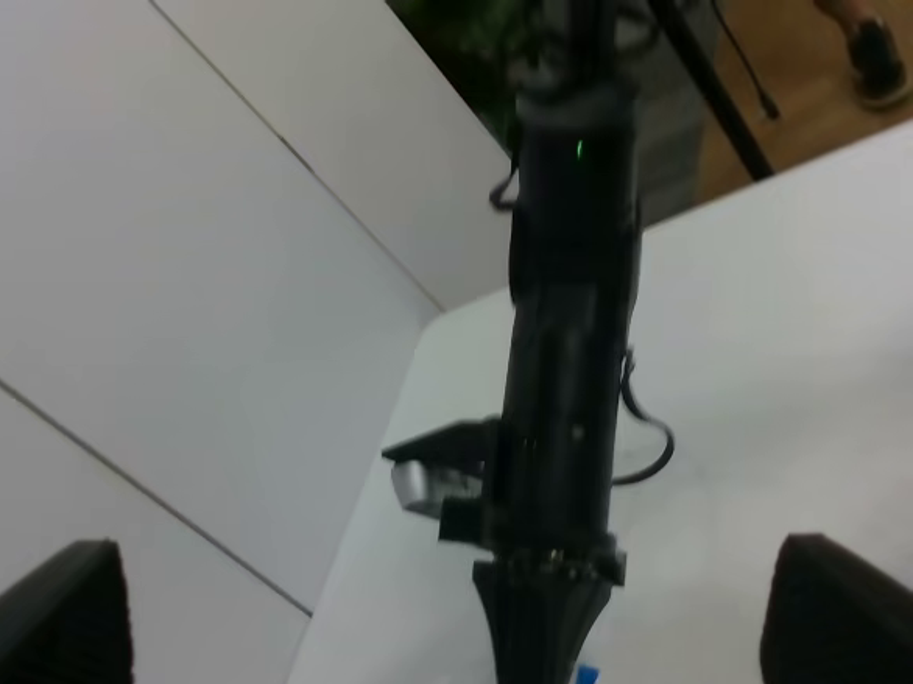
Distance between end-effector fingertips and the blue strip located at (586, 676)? It's 0.384 metres.
